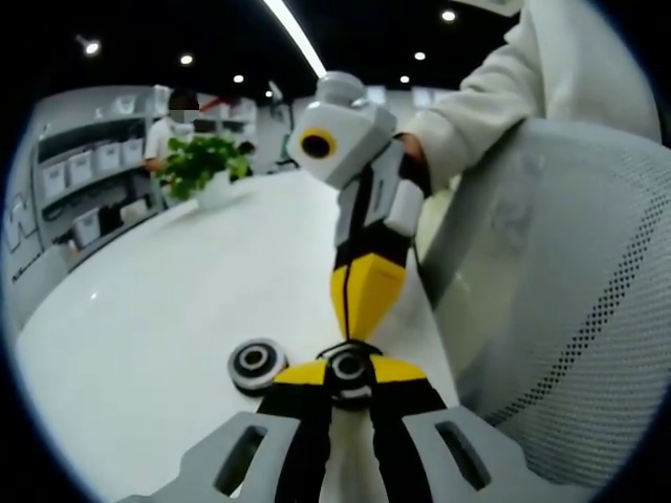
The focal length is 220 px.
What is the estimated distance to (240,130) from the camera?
339.5cm

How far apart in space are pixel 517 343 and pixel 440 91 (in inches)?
233.92

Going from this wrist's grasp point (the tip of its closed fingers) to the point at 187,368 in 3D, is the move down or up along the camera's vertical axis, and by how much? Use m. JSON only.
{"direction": "down", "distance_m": 0.032}

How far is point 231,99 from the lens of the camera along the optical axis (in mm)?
3014

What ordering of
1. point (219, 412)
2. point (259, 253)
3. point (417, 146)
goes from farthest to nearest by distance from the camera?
1. point (259, 253)
2. point (417, 146)
3. point (219, 412)

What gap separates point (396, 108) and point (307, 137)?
17.589 ft

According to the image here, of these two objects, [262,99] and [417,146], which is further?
[262,99]

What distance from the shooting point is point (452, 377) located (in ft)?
0.39

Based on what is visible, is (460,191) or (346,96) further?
(460,191)

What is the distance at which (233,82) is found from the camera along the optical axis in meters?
3.02

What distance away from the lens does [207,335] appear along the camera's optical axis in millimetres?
167

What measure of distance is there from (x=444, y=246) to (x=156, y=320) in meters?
0.34

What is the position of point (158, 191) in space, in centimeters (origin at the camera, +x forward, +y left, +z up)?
(158.7, 184.0, 65.7)

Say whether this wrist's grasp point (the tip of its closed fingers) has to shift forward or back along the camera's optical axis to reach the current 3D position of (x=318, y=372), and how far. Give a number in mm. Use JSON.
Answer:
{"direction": "back", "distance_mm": 24}

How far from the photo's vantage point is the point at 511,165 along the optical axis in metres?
0.15

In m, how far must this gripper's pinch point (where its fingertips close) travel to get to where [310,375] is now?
0.03

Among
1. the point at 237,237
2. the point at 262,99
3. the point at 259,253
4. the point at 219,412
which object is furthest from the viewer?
the point at 262,99

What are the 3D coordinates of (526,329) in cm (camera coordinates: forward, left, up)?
(10.8, -12.5, -4.9)

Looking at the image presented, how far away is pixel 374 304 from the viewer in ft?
0.40

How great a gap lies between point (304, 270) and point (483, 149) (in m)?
0.24

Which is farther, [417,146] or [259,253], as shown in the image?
[259,253]

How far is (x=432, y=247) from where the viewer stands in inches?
9.59

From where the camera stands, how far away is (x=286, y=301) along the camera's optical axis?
8.31 inches

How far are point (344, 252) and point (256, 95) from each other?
566.4cm

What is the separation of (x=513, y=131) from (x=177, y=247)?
1.934 feet

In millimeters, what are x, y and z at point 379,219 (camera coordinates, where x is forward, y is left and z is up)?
(127, -21, 22)

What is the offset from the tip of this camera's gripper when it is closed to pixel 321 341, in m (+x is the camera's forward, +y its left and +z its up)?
(0.048, 0.021, -0.006)
